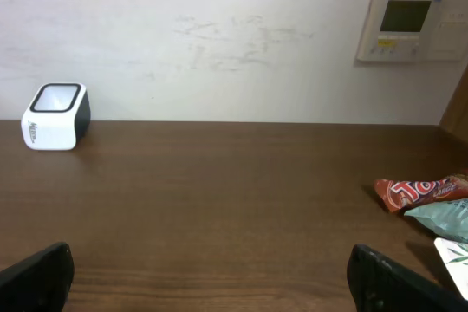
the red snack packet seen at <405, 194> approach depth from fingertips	24 cm.
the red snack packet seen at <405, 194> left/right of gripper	Right.
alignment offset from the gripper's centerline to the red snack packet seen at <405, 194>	Right by 26 cm and down by 13 cm.
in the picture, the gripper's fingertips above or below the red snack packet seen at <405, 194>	Below.
